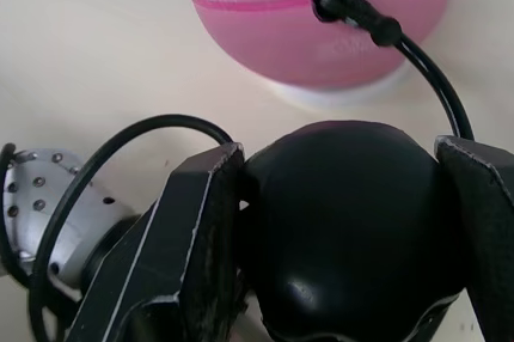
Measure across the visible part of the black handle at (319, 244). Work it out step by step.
Real size ≈ 3.9 cm
Endpoints: (244, 260), (454, 218)
Apparent size = sqrt((454 - 244)^2 + (260 - 218)^2) = 214 px
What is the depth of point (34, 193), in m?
0.231
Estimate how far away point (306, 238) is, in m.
0.079
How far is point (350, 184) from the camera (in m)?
0.084
